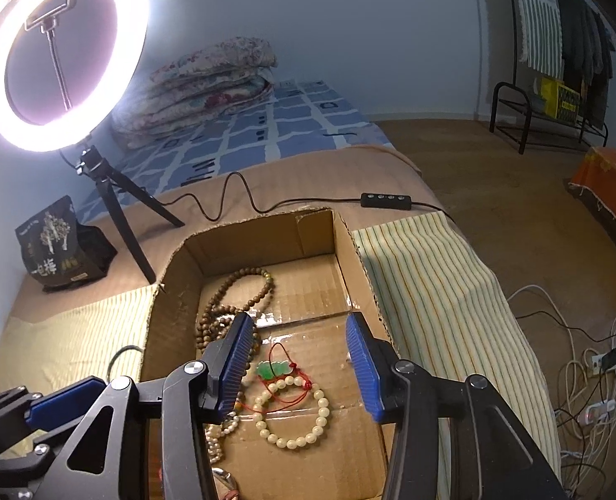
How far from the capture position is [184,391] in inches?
2.45

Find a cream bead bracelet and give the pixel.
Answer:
(300,416)

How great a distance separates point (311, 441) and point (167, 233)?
14.42 inches

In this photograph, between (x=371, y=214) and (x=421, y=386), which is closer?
(x=421, y=386)

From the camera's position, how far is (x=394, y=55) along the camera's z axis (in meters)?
1.140

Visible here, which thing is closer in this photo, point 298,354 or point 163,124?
point 298,354

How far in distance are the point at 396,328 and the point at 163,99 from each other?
1.111 m

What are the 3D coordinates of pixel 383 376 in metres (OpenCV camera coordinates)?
(0.025, 0.041, 0.075)

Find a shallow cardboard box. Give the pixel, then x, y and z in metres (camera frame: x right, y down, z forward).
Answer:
[258, 237], at (-0.050, -0.013, 0.258)

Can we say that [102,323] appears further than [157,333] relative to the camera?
Yes

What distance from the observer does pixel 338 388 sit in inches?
7.11

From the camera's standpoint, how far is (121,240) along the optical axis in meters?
0.394

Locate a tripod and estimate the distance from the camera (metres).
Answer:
(108,191), 0.253 metres

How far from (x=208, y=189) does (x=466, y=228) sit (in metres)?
0.753

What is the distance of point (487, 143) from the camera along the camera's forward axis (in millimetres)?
1123

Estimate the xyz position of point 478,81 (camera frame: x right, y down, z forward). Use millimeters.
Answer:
(1201, -1176, 1198)

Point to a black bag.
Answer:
(62, 246)

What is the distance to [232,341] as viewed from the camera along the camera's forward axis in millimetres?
94

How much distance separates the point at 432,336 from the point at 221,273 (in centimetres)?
22.8

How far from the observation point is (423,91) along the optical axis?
4.298ft

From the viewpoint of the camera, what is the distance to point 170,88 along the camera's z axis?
76.5cm
